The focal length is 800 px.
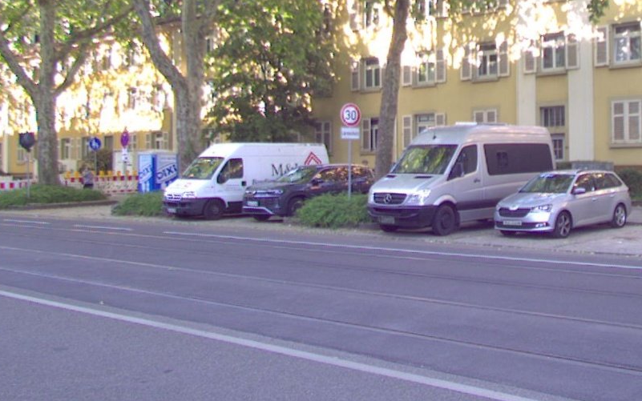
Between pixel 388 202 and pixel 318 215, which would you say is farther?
pixel 318 215

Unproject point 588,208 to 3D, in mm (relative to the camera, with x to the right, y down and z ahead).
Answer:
(6108, 202, 17601)

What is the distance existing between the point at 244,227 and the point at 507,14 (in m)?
15.8

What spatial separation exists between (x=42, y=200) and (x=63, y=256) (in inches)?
867

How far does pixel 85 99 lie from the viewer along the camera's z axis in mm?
59052

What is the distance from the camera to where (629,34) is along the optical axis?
28437 millimetres

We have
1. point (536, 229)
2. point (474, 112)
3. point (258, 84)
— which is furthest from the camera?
point (258, 84)

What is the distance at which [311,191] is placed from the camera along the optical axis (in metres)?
23.9

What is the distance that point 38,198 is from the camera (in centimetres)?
3582

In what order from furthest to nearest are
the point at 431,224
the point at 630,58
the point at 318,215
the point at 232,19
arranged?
the point at 232,19 > the point at 630,58 > the point at 318,215 > the point at 431,224

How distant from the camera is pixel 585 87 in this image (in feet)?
97.4

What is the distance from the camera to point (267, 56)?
37838 mm

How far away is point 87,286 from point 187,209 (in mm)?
14402

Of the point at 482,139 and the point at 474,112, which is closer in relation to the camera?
the point at 482,139

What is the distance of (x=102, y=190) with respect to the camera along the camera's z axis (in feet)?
149

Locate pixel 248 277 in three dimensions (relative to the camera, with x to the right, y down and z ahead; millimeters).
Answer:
(-935, 1002, 11297)

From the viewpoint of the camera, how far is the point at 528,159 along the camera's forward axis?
20455mm

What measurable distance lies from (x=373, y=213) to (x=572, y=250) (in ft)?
16.9

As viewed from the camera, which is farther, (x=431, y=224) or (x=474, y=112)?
(x=474, y=112)

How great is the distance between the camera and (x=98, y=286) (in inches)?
425

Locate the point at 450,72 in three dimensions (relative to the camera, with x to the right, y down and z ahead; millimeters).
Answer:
(5758, -5526, 34942)

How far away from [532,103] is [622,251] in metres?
18.0

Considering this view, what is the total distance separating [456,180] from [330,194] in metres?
6.49
